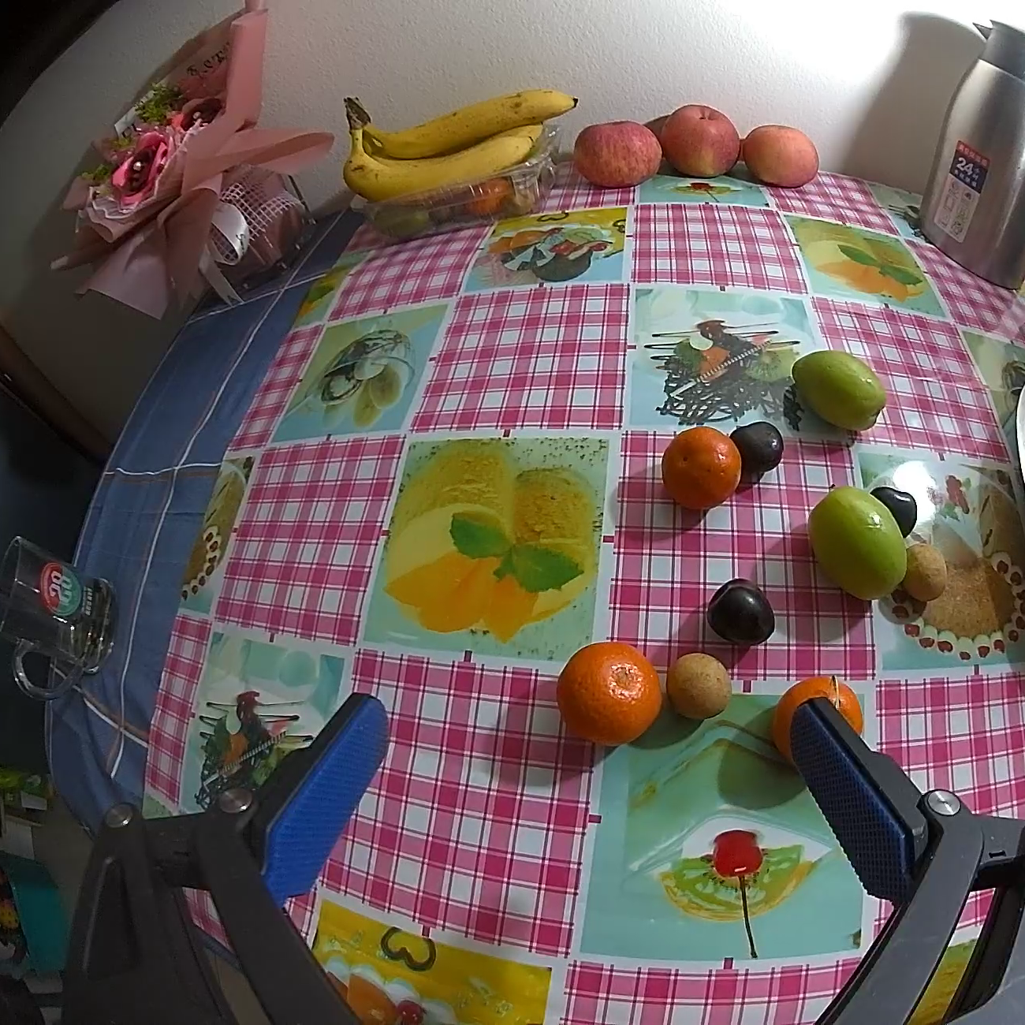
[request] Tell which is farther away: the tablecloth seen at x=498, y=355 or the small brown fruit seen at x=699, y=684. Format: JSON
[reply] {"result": "tablecloth"}
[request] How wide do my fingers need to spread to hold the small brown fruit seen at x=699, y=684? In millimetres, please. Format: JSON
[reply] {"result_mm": 26}
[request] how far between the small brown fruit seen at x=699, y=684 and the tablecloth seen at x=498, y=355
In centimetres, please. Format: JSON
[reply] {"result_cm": 22.7}
